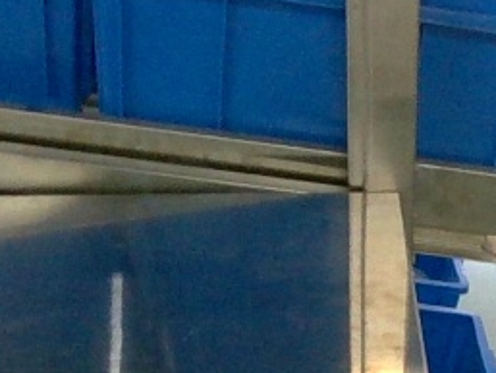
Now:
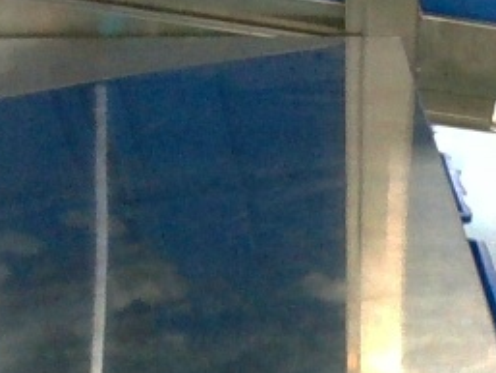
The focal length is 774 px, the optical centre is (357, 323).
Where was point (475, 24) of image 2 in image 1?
[467, 170]
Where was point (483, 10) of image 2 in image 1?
[475, 153]
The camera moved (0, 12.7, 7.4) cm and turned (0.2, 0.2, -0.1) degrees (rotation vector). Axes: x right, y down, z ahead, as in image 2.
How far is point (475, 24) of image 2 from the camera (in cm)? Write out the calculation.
Same point in image 1: (467, 170)
Lens distortion: small
With the camera's turn undone = (467, 170) rotated by (-0.2, -0.2, 0.1) degrees = (464, 173)
Shift in y = 173 - 24 = 149 px
Pixels from centre = 173 - 323 = -150 px
Depth = (focal length * move down - pixels from centre * move ahead) / shift = (774 * 12.7 - (-150) * 7.4) / 149 = (9829.8 - (-1110)) / 149 = 10939.8 / 149 = 73.4 cm
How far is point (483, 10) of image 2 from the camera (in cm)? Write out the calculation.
Same point in image 1: (475, 153)
Lens distortion: small
With the camera's turn undone = (475, 153) rotated by (-0.2, -0.2, 0.1) degrees = (472, 156)
Shift in y = 156 - 10 = 146 px
Pixels from centre = 156 - 323 = -167 px
Depth = (focal length * move down - pixels from centre * move ahead) / shift = (774 * 12.7 - (-167) * 7.4) / 146 = (9829.8 - (-1235.8)) / 146 = 11065.6 / 146 = 75.8 cm
